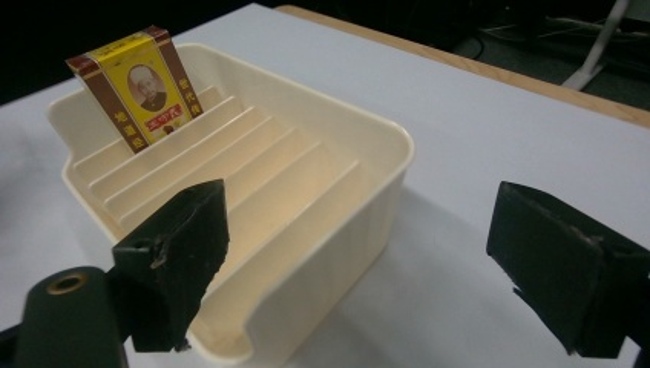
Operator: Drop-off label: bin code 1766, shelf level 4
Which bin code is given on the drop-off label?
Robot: The bin code on the label is 1766.
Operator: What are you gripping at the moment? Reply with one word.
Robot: Nothing
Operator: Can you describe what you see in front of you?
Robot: A cream-coloured plastic rack with a row of dividers sits on a pale tabletop, and a small yellow and brown box with a portrait on it stands in one of its far slots. The two dark jaws of the gripper are open in the foreground. The area beyond the table is dark.
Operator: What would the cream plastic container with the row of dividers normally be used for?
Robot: Holding items upright and separated
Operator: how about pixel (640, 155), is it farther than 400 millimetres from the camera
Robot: no
